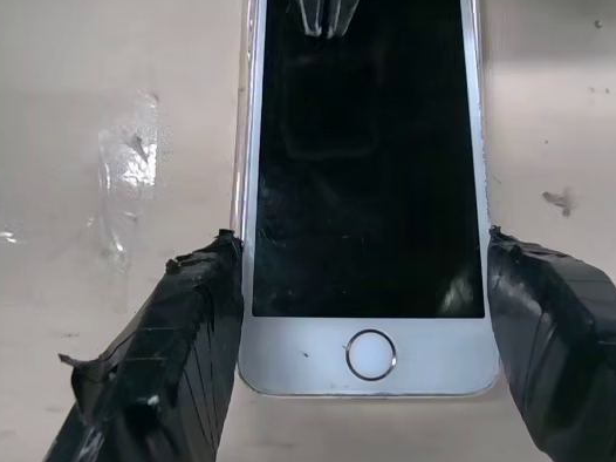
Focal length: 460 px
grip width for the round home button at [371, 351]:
10 mm.
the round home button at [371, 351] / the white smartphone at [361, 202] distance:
32 mm.
